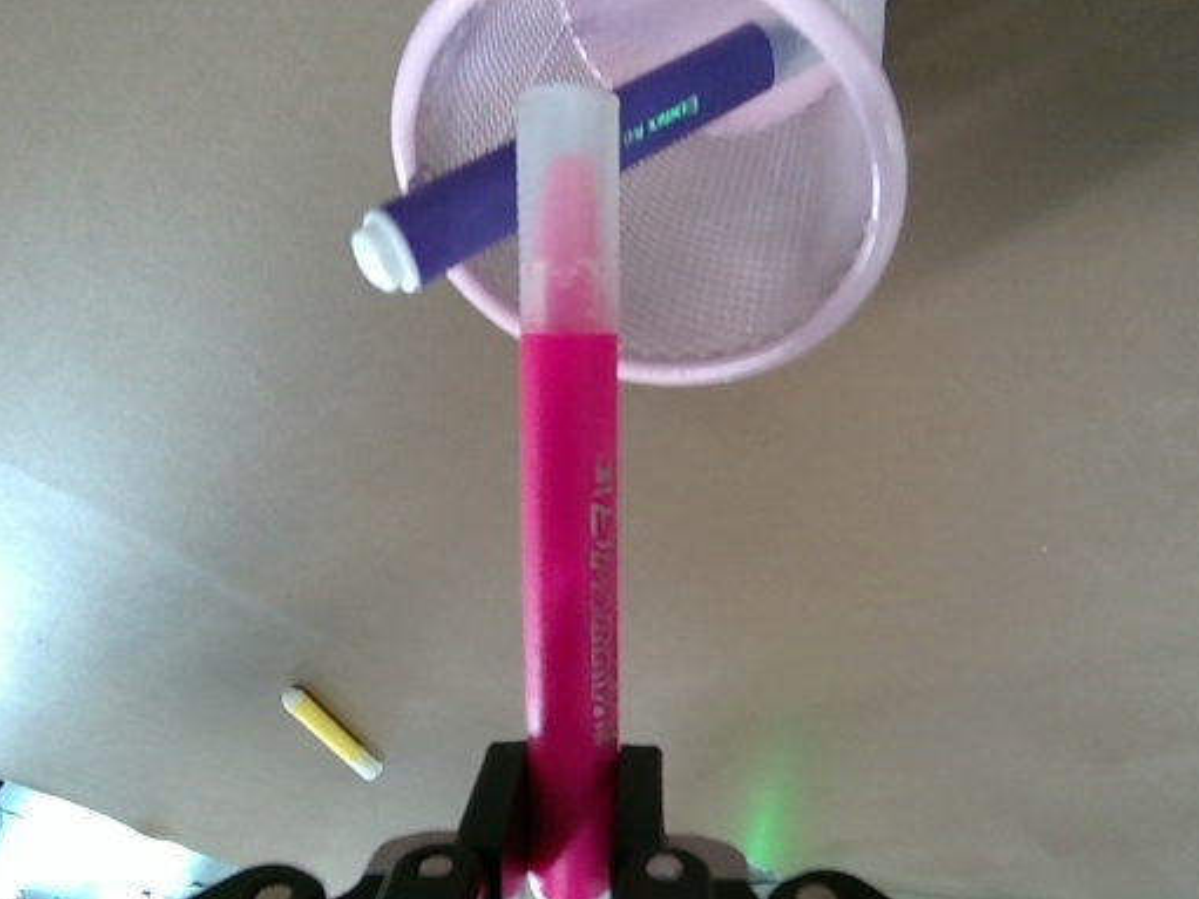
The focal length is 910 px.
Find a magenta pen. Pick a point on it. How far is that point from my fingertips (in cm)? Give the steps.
Where the fingertips would meet: pixel (579, 801), depth ≈ 16.4 cm
Magenta pen: pixel (568, 125), depth ≈ 12.5 cm
Ahead = object depth − fingertip depth = 12.5 − 16.4 = -3.9 cm
Right of the fingertips ≈ 0.1 cm
Down from the fingertips ≈ -10.7 cm
Total distance = √(ahead² + right² + down²) = √((-3.9)² + 0.1² + (-10.7)²) = 11.4 cm
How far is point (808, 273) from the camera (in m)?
0.175
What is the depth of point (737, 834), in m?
0.686
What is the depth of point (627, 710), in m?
0.551
